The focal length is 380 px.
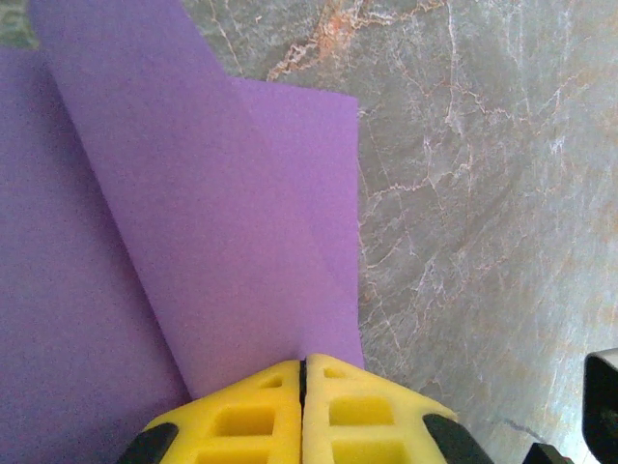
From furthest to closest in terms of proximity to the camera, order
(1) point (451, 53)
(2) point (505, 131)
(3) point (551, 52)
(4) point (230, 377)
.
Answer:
1. (3) point (551, 52)
2. (2) point (505, 131)
3. (1) point (451, 53)
4. (4) point (230, 377)

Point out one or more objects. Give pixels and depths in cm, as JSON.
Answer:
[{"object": "purple paper", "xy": [193, 242], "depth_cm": 7.1}, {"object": "worktop", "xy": [483, 193], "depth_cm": 16.4}]

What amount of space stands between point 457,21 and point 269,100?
0.094m

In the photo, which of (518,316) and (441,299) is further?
(518,316)

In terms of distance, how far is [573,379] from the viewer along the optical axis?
0.342 metres

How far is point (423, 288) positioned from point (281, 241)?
0.072 m

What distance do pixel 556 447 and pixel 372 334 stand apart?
0.319m

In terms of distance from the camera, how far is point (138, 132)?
0.205 feet

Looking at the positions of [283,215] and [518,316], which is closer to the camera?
[283,215]

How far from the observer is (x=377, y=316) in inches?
4.64

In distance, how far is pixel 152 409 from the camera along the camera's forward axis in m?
0.071

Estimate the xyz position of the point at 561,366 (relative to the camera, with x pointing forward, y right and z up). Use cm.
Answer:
(30.3, 20.7, -10.8)

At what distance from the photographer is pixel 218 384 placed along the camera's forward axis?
78 mm

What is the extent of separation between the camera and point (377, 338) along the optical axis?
11.9 cm

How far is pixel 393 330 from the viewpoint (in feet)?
0.409

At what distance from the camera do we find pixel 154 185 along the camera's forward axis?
0.215 ft

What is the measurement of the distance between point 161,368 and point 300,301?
0.111ft

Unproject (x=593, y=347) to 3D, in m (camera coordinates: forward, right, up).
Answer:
(0.400, 0.307, -0.122)
